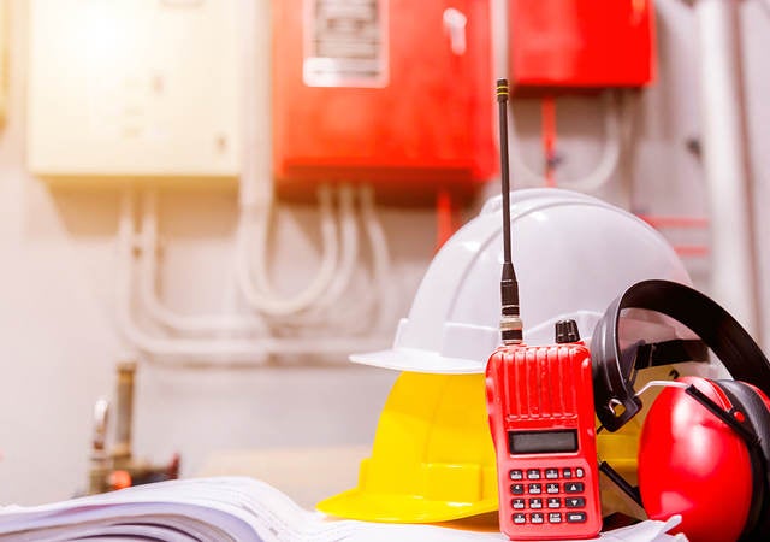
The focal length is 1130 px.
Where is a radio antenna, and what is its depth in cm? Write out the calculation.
Pixel: (509, 272)
Edges: (502, 80), (511, 342)
Size in the image = sqrt((511 - 502)^2 + (342 - 80)^2) = 262 px
True size: about 18.6 cm
Distance from the camera = focal length * true size / size in the image = 1130 * 18.6 / 262 = 80.2 cm
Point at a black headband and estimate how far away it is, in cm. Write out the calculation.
Pixel: (683, 313)
Edges: (593, 363), (742, 328)
Size in the image = sqrt((742 - 593)^2 + (363 - 328)^2) = 153 px
True size: about 11.2 cm
Distance from the camera = focal length * true size / size in the image = 1130 * 11.2 / 153 = 82.7 cm
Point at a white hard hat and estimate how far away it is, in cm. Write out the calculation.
Pixel: (548, 277)
Edges: (350, 357), (646, 224)
Size in the image = sqrt((646 - 350)^2 + (357 - 224)^2) = 325 px
True size: about 25.4 cm
Distance from the camera = focal length * true size / size in the image = 1130 * 25.4 / 325 = 88.3 cm
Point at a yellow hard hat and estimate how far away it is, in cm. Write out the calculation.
Pixel: (439, 454)
Edges: (317, 505), (637, 428)
Size in the image = sqrt((637 - 317)^2 + (505 - 428)^2) = 329 px
True size: about 25.4 cm
Distance from the camera = focal length * true size / size in the image = 1130 * 25.4 / 329 = 87.2 cm
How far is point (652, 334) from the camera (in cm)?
87.1
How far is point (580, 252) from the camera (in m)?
0.87
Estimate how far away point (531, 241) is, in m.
0.88
